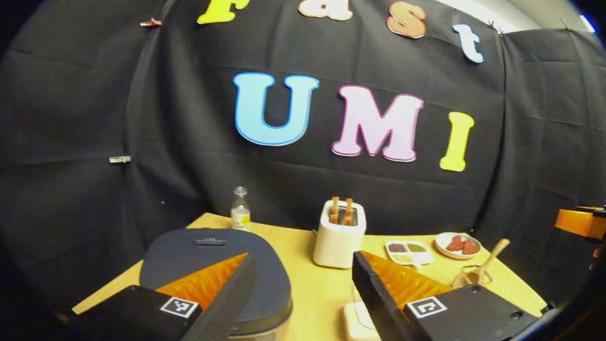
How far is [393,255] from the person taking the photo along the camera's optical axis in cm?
61.0

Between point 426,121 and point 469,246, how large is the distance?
22.91 inches

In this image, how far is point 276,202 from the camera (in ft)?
2.68

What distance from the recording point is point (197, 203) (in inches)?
32.67

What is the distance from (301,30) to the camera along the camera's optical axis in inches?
27.96

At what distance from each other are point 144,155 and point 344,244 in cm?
87.9

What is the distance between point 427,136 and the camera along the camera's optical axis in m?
0.76

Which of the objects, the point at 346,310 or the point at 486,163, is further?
the point at 486,163

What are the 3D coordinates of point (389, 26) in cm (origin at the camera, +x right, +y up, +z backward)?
(37.2, 68.9, -68.0)

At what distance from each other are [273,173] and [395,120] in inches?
20.47

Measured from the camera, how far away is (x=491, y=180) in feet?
2.43

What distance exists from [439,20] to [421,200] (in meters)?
0.96

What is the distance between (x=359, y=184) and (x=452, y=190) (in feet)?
1.42

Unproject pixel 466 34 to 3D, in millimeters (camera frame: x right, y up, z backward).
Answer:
(763, 699, -590)

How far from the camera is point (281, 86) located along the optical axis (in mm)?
761

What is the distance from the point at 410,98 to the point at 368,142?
277 millimetres

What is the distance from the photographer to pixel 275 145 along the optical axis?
0.79 meters

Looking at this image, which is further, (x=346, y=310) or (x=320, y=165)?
(x=320, y=165)

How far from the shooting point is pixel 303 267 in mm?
564

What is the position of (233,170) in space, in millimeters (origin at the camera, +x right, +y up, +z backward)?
(-264, -2, -803)

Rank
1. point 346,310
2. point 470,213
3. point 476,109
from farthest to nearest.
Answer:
point 470,213 > point 476,109 > point 346,310

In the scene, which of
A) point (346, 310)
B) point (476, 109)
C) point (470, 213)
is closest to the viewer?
point (346, 310)
